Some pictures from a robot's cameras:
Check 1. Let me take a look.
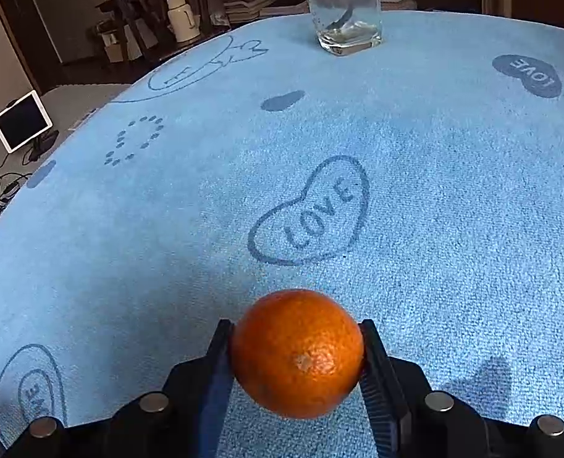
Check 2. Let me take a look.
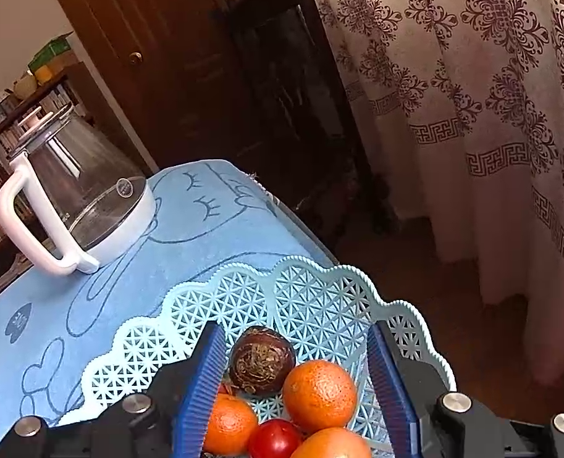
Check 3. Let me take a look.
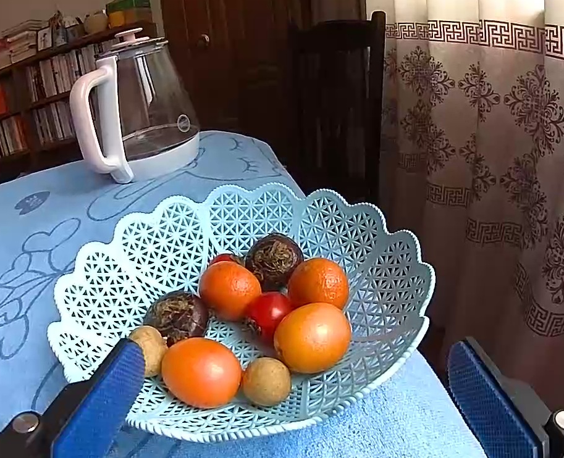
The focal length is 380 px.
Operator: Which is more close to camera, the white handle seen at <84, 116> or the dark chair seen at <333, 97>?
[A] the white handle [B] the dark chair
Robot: A
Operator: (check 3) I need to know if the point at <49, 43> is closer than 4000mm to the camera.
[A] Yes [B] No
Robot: A
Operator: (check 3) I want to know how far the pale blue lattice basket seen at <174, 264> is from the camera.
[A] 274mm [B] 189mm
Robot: A
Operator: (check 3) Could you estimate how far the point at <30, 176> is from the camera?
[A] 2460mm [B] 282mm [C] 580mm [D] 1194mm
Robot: C
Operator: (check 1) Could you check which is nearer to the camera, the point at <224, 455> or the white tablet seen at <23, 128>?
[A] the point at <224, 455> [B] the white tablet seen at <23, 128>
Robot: A
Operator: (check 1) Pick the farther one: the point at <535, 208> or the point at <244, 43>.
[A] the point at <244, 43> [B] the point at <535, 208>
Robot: A
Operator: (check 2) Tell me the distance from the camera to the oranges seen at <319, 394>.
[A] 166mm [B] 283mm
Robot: A
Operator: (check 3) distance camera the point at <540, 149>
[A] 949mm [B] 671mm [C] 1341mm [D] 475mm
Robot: D
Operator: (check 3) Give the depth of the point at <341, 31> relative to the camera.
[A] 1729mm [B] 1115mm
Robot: B
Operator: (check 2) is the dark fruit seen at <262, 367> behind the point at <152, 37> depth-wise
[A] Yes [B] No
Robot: B
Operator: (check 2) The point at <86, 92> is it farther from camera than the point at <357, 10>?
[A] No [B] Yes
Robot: B
